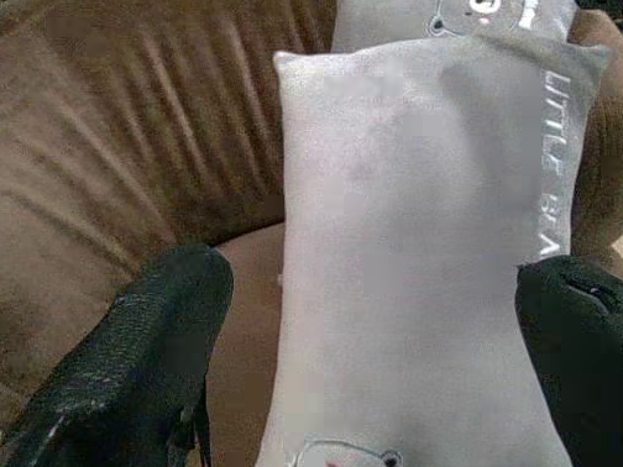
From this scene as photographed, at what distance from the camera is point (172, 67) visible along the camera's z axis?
63.4cm

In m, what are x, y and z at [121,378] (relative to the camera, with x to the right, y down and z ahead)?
(-0.023, 0.018, 0.062)

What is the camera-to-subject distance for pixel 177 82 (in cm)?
63.8

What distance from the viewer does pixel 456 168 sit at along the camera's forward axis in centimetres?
37.6

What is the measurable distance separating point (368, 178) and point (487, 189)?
0.090 metres

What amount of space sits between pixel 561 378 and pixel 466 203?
0.302m

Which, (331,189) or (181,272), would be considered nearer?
(181,272)

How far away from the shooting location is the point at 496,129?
37.8 centimetres

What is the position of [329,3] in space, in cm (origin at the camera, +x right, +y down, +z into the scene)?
(2.4, -29.7, 64.8)

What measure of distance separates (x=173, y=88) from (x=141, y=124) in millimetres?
60

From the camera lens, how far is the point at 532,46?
0.393m

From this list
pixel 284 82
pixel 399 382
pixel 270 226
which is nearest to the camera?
pixel 399 382

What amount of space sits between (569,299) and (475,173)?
12.22 inches

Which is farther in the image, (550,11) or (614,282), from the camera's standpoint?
(550,11)

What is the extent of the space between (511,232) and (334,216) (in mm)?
135

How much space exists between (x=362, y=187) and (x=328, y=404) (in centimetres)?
16.9

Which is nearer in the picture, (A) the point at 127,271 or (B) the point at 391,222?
(B) the point at 391,222

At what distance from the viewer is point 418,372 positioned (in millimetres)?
363

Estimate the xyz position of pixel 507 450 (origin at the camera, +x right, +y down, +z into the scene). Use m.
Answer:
(0.137, 0.152, 0.347)

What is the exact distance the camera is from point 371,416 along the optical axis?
36.9 centimetres

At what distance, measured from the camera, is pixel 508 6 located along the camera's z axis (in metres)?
0.472

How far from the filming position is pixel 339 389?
38.1 cm

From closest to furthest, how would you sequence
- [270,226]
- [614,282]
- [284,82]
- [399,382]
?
[614,282] → [399,382] → [284,82] → [270,226]
